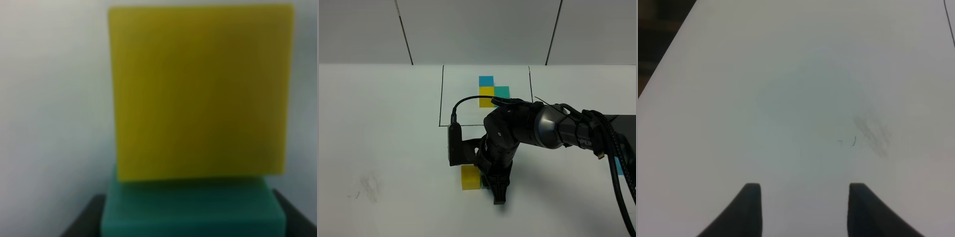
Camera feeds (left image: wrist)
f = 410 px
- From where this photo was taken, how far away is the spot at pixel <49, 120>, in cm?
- 13.3 cm
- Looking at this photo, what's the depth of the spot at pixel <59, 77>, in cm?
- 13.0 cm
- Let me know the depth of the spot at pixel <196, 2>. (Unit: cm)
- 12.7 cm
